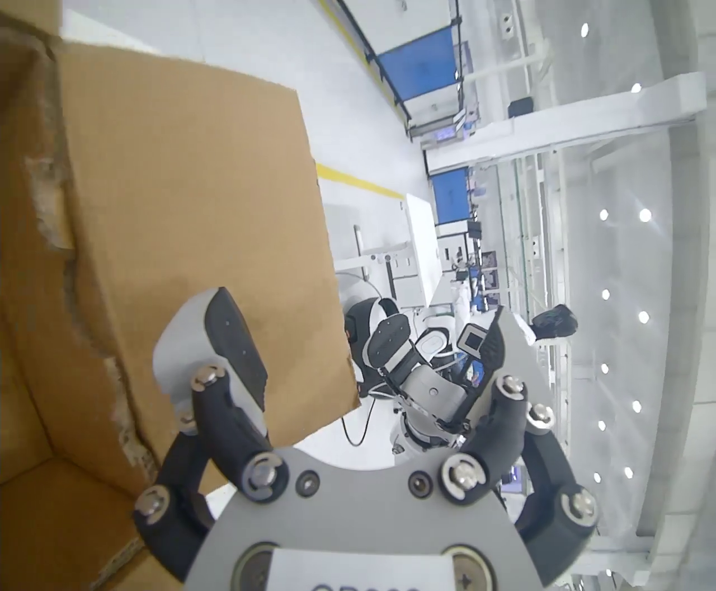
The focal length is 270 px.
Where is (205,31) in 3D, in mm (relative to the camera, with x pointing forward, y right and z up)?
(1084, -710, 1165)

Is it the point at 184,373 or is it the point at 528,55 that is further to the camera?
the point at 528,55

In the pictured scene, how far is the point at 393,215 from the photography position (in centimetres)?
360.0

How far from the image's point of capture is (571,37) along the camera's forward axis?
4.06m

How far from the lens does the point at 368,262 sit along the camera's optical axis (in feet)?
4.87

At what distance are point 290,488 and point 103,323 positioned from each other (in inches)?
4.48

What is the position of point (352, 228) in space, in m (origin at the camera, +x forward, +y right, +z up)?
(2.408, -0.113, 0.603)

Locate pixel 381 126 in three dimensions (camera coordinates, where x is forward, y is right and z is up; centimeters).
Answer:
(350.6, 21.3, 225.5)

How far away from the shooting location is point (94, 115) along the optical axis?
103mm

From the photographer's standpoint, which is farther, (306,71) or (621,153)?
(621,153)

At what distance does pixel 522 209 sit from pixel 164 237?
6668mm

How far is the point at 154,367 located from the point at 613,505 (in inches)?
344.39

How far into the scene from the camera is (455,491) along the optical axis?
0.06 metres

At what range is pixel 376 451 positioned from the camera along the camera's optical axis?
2.35m

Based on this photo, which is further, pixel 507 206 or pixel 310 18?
pixel 507 206

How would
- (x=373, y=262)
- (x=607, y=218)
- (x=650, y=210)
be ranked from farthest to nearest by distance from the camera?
(x=607, y=218), (x=650, y=210), (x=373, y=262)

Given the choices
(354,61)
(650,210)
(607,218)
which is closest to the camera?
(354,61)

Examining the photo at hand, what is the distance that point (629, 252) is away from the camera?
15.059ft

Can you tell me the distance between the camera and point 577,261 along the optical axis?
5234mm

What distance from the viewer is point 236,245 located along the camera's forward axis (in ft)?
0.48

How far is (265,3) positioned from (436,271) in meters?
1.99

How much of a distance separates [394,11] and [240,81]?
145.59 inches

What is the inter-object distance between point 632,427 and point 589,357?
1.58 m
